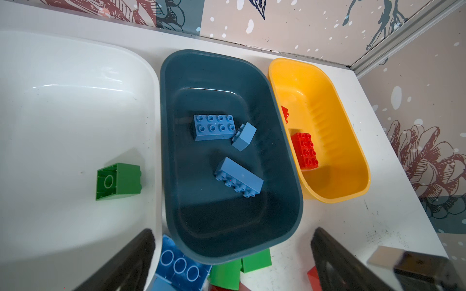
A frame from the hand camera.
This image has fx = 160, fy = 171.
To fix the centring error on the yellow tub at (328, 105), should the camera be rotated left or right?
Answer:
Right.
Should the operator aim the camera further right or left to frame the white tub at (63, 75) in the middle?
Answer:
Left.
